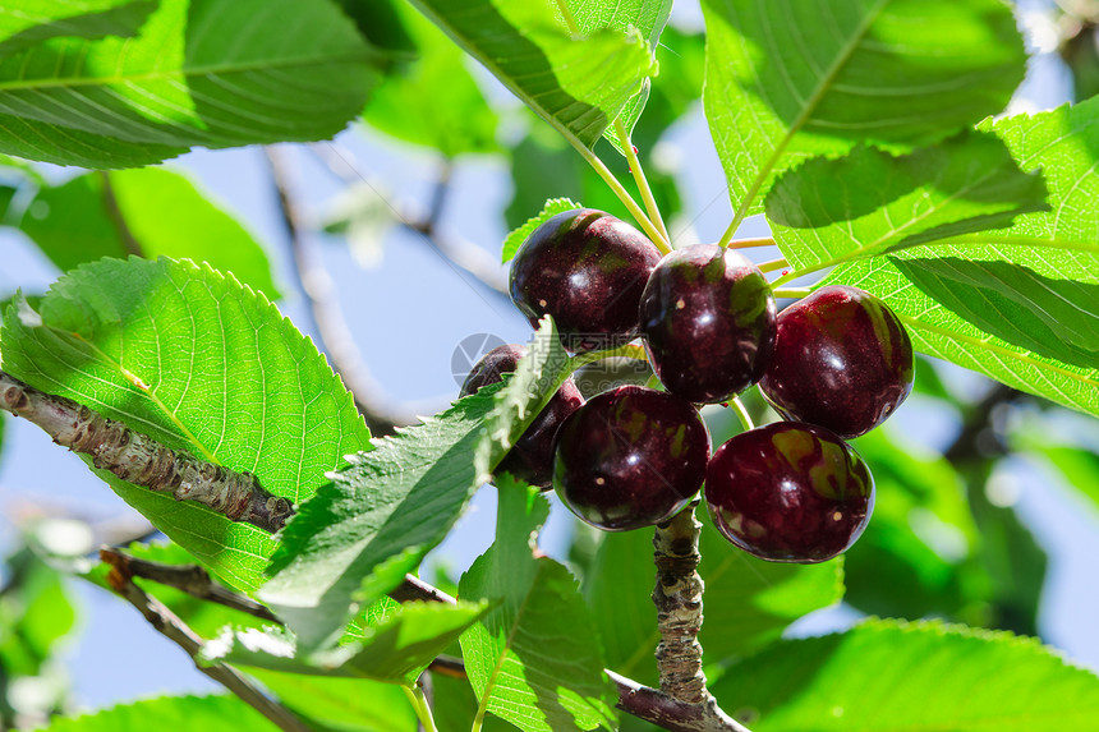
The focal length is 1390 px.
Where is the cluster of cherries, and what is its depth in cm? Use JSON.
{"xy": [704, 366], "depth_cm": 19.7}
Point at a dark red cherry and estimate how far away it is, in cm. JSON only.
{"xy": [790, 492], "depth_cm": 20.0}
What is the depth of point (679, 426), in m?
0.202
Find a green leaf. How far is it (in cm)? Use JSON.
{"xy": [362, 648], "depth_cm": 17.1}
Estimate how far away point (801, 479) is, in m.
0.200
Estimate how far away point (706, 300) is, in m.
0.194
